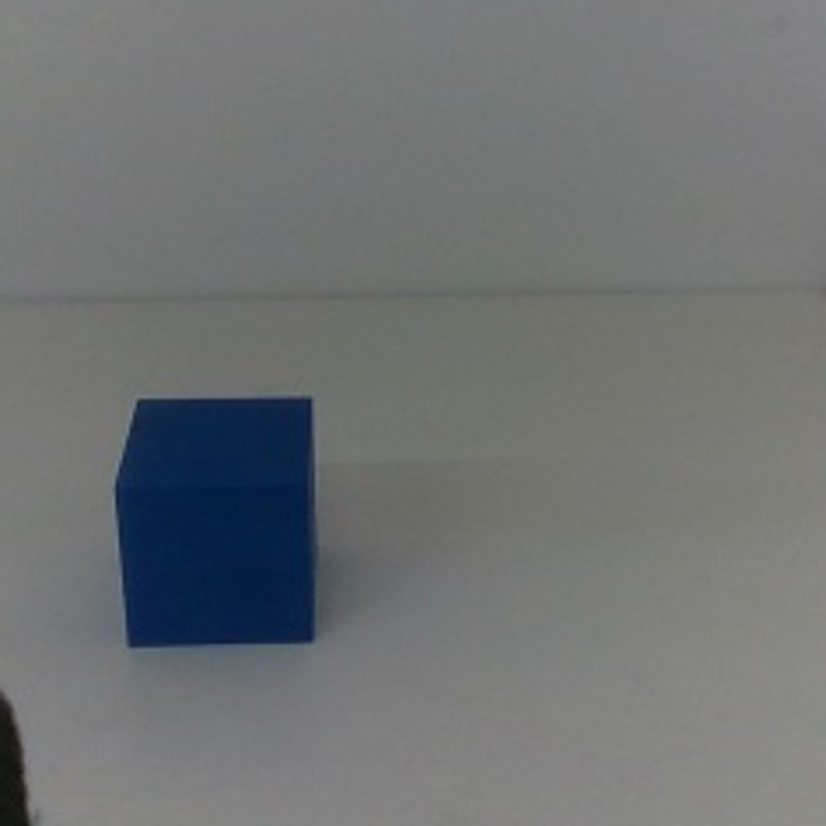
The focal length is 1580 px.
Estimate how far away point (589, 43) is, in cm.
62.2
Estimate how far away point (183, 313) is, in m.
0.643
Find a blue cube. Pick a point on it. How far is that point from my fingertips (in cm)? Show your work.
Where the fingertips would meet: pixel (501, 795), depth: about 11.9 cm
Blue cube: pixel (211, 477), depth: about 40.7 cm
Forward = object depth - fingertip depth = 40.7 - 11.9 = 28.8 cm
Right of the fingertips: about -5.7 cm
Down from the fingertips: about -0.4 cm
Straight-line distance = sqrt(forward^2 + right^2 + down^2) = sqrt(28.8^2 + (-5.7)^2 + (-0.4)^2) = 29.4 cm
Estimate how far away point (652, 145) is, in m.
0.640
